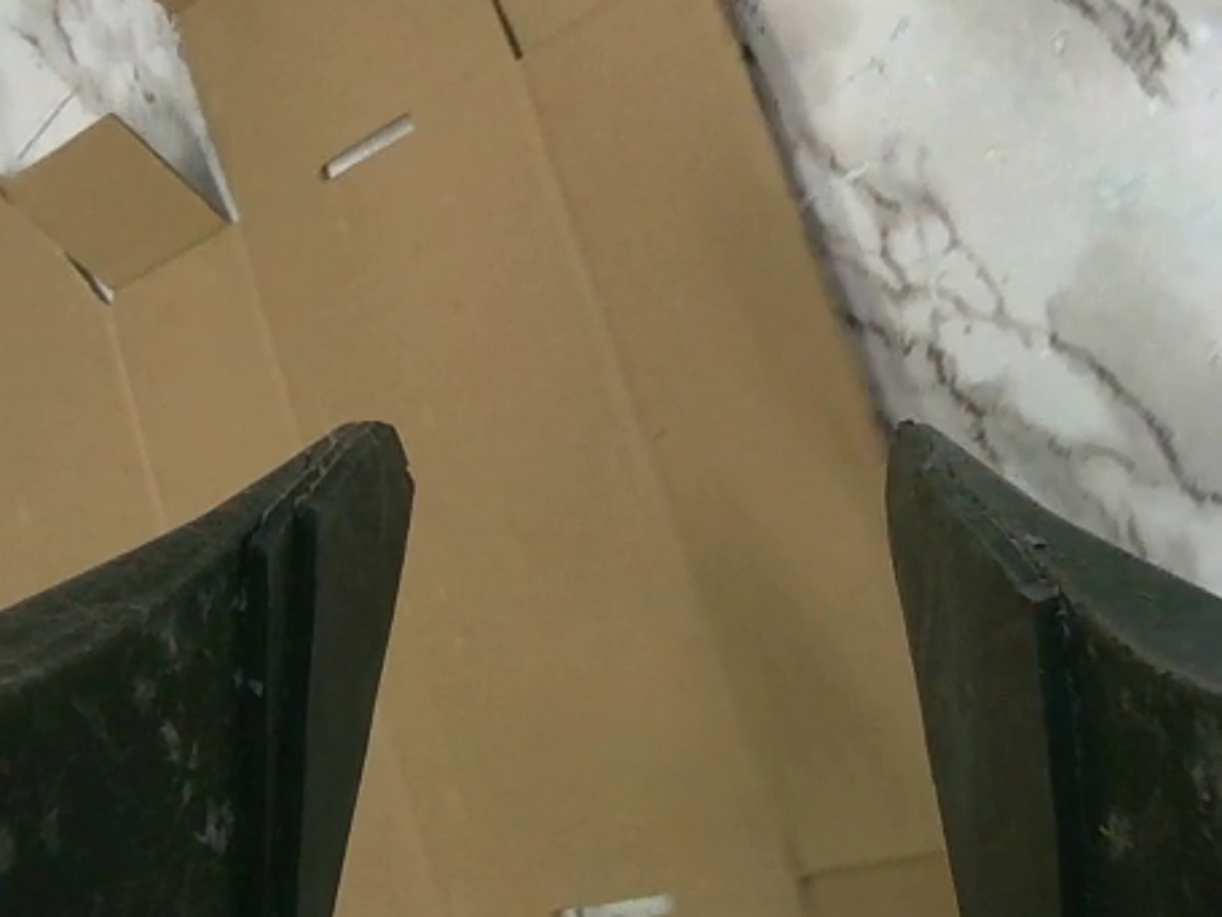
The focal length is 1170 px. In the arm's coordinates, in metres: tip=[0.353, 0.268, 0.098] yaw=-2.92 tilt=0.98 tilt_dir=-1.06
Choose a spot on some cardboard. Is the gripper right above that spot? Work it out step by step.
Cardboard: pixel (513, 272)
Going straight down, the gripper lands at: (830, 412)
Error right in the image ~ -0.071 m
Error up in the image ~ 0.030 m
Image right, in the arm's axes = (cos(yaw), sin(yaw)) = (cos(-2.92), sin(-2.92)) = (-0.976, -0.220)
Image up, in the arm's axes = (-sin(yaw), cos(yaw)) = (0.220, -0.976)
Move = error right * image right + error up * image up = -0.071 * (-0.976, -0.220) + 0.030 * (0.220, -0.976) = (0.076, -0.014) m
Goal = tip + move = (0.353, 0.268) + (0.076, -0.014) = (0.429, 0.254) m
Distance to move = sqrt(0.076**2 + (-0.014)**2) = 0.077 m
Lined up (within 0.02 m)? 0.077 >= 0.02, so no
